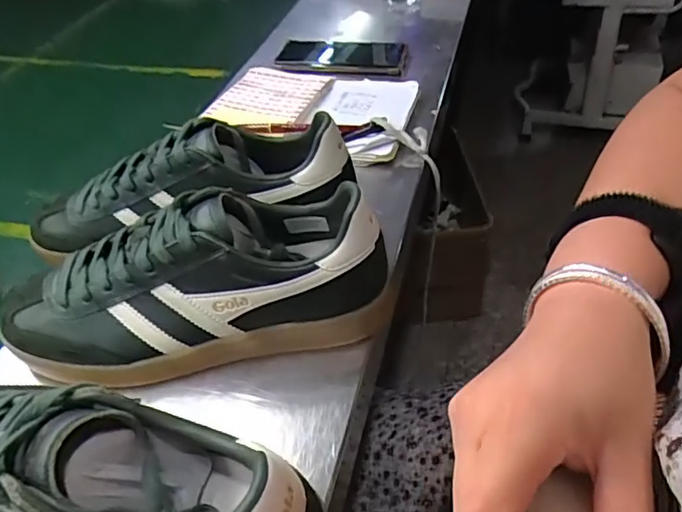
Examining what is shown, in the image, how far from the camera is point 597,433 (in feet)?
0.61

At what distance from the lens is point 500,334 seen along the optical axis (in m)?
1.31

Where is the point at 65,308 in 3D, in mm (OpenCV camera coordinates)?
(-178, 34, 372)

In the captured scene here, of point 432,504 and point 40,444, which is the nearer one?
point 40,444

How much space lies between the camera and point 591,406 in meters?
0.19

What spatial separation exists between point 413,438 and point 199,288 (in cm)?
26.1

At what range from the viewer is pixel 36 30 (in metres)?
1.17

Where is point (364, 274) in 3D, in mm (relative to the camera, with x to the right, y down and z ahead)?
(15, 12, 365)

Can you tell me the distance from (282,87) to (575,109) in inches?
50.60

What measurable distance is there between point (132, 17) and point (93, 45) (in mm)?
114

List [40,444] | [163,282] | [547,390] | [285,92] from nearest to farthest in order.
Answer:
[547,390] → [40,444] → [163,282] → [285,92]

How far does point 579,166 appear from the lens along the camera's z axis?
155.9cm

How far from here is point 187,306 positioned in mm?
359

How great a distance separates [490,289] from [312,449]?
1080mm

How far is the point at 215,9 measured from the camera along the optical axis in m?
1.18

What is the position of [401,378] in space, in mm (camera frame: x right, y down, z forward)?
(130, 260, 1182)

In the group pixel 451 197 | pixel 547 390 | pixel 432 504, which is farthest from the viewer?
pixel 451 197

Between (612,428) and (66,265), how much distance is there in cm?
35.2

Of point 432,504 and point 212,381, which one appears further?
point 432,504

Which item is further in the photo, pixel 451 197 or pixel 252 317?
pixel 451 197

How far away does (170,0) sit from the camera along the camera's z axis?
1153 millimetres

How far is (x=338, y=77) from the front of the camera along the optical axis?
653 mm

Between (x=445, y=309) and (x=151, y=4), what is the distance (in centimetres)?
89.6
